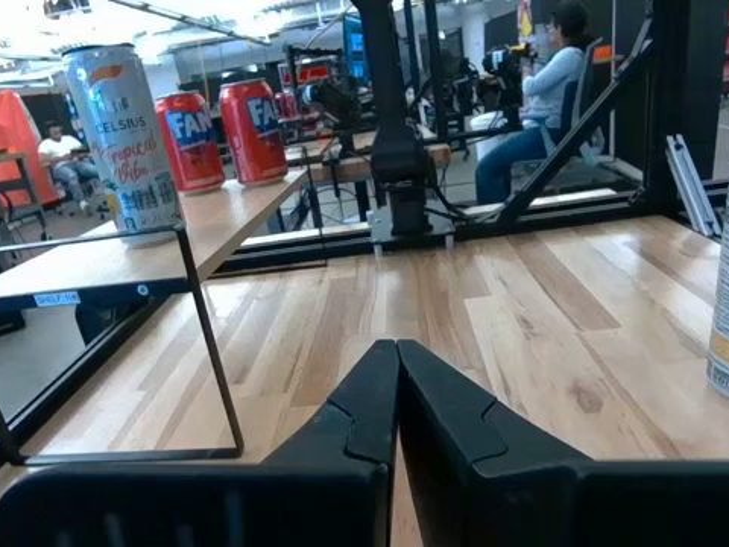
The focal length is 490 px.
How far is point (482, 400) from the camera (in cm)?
7.4
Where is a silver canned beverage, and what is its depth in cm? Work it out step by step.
Position in the image: (120, 140)
Endpoints: (95, 45), (155, 225)
Apparent size = √((155 - 95)² + (225 - 45)²) = 190 px
True size ≈ 15.3 cm
Depth = focal length · true size / apparent size = 490 · 15.3 / 190 = 39.5 cm
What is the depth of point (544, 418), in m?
0.355
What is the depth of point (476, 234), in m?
0.748
